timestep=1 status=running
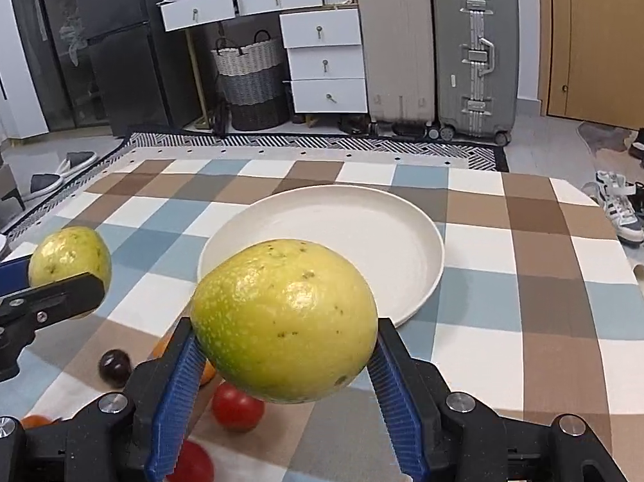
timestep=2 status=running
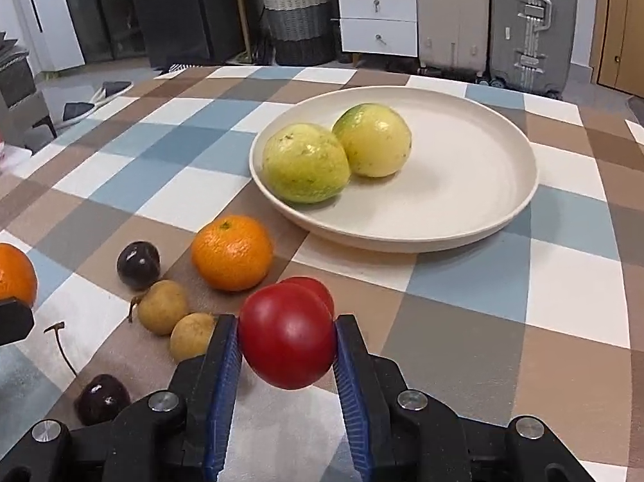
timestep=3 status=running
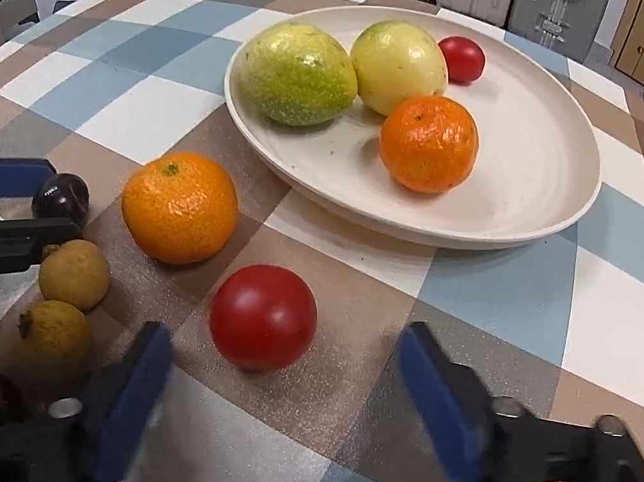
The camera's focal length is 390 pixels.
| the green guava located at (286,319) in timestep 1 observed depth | 0.091 metres |
